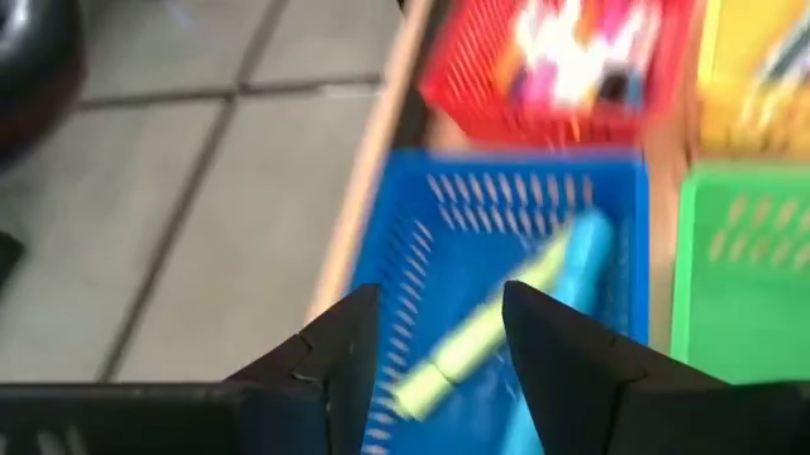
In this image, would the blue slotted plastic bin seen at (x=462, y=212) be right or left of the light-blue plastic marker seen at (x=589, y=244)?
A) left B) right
A)
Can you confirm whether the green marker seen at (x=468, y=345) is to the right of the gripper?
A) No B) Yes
B)
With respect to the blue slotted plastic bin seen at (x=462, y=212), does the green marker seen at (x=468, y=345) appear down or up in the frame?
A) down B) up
A)
